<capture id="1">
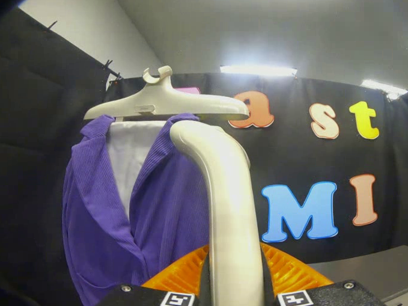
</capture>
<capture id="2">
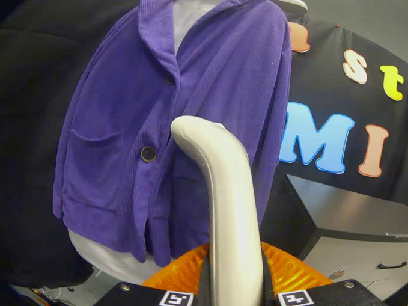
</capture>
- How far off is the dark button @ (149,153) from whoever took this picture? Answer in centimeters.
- about 26 centimetres
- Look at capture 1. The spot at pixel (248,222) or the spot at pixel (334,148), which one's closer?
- the spot at pixel (248,222)
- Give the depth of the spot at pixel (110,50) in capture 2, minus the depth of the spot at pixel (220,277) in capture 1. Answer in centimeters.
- 20 centimetres
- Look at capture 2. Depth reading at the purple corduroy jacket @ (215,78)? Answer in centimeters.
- about 26 centimetres
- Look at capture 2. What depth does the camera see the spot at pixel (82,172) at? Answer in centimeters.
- about 30 centimetres
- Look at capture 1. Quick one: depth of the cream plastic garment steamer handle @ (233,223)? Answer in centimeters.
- about 11 centimetres
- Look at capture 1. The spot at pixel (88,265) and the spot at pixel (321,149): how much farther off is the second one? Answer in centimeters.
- about 56 centimetres
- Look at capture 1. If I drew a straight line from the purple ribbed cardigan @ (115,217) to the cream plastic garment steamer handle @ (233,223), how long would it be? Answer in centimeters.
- about 26 centimetres
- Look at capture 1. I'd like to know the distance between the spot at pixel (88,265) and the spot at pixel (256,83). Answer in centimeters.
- about 112 centimetres
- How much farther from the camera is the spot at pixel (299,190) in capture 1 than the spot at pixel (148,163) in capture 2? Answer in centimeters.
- 53 centimetres
